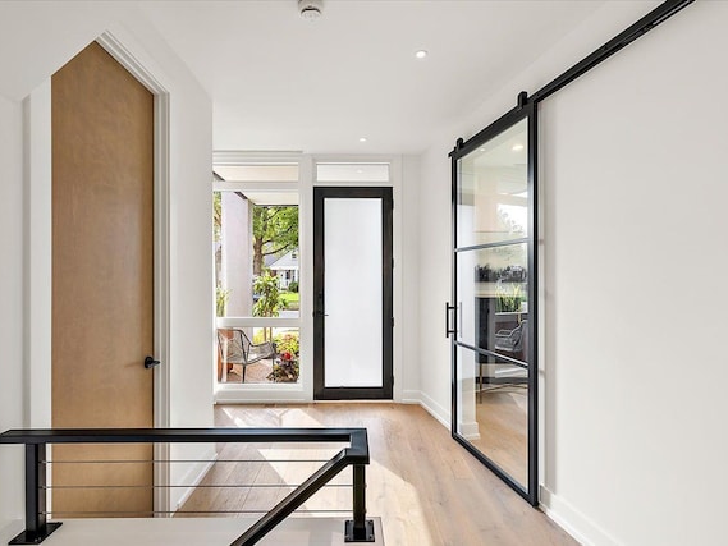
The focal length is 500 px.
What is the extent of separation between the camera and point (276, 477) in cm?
328

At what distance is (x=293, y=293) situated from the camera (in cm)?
524

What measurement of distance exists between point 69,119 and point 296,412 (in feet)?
11.7

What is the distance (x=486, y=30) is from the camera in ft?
8.26

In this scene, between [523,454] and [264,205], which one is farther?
[264,205]

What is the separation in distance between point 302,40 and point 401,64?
0.63 m

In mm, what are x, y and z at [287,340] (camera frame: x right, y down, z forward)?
(-806, 712, 5252)

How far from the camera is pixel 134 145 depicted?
244 cm

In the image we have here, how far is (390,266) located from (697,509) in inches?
147

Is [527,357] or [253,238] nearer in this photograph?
[527,357]

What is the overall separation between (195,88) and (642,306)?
109 inches

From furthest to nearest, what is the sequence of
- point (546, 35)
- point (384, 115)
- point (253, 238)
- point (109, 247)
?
point (253, 238) → point (384, 115) → point (546, 35) → point (109, 247)

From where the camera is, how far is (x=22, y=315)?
149 centimetres

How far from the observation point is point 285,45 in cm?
269

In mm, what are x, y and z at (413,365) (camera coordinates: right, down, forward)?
(527, 973, 5264)

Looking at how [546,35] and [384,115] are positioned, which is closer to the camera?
[546,35]

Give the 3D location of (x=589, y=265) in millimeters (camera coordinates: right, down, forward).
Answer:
(1084, -37, 2392)

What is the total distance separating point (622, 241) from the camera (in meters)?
2.16

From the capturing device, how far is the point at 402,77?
10.4 feet

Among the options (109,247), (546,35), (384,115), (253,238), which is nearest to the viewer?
(109,247)

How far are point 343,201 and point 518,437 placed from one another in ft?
10.0

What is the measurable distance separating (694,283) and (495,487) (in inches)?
74.2

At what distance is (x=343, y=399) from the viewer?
17.2 feet
